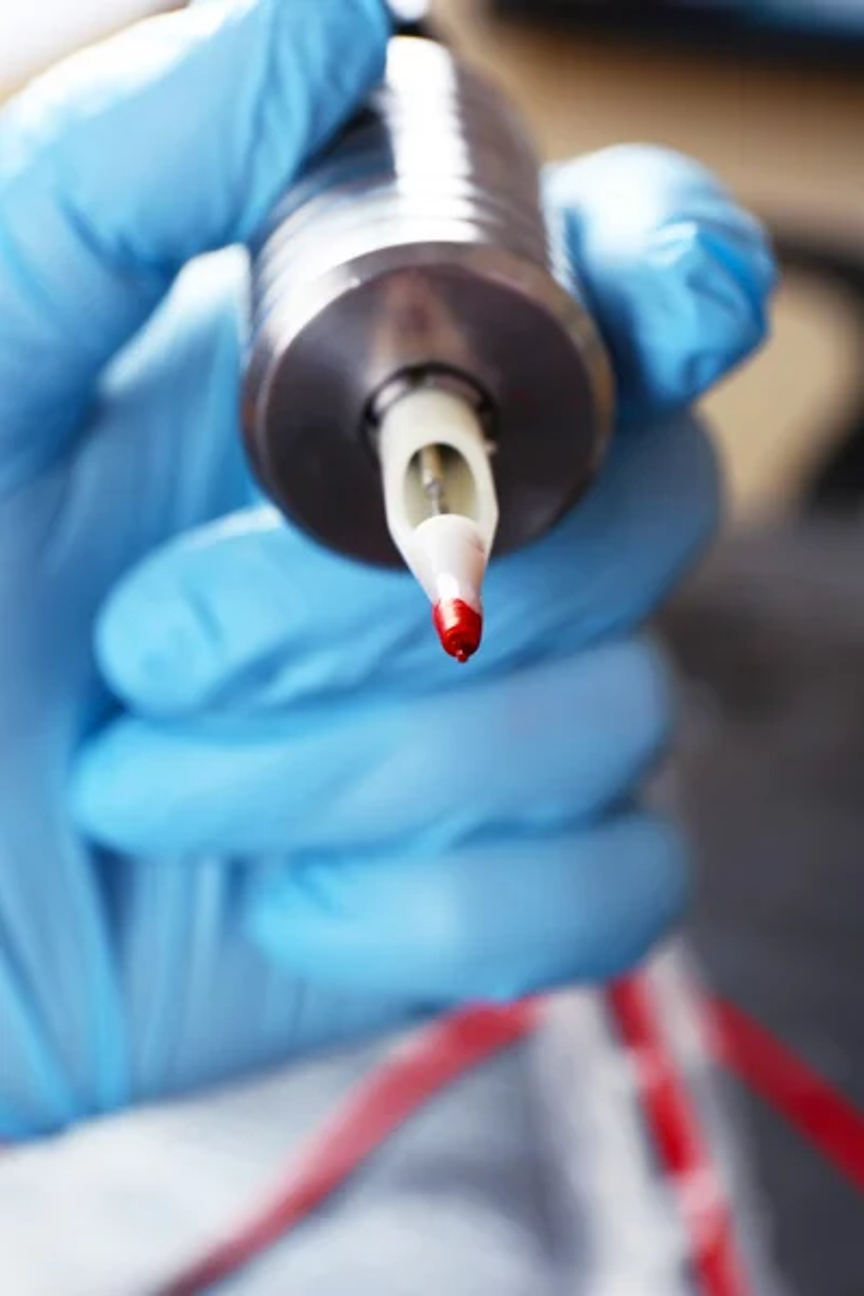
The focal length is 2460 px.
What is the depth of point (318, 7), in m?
0.21
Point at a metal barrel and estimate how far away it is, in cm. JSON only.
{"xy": [422, 309], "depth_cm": 18.9}
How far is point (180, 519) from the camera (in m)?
0.26
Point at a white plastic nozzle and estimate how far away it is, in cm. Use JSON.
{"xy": [463, 493], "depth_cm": 19.2}
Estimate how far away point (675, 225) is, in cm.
22.9
